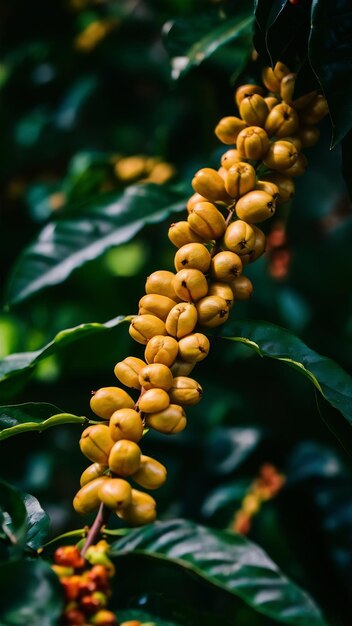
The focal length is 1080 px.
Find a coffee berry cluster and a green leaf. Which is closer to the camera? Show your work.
Coffee berry cluster: at (198, 290), depth ~ 38.3 cm
Green leaf: at (88, 236), depth ~ 51.1 cm
Comparison: 38.3 < 51.1
Closer: coffee berry cluster
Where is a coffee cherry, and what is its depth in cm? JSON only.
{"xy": [110, 401], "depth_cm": 36.4}
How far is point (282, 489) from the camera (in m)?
0.624
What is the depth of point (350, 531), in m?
0.571
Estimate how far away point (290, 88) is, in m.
0.409
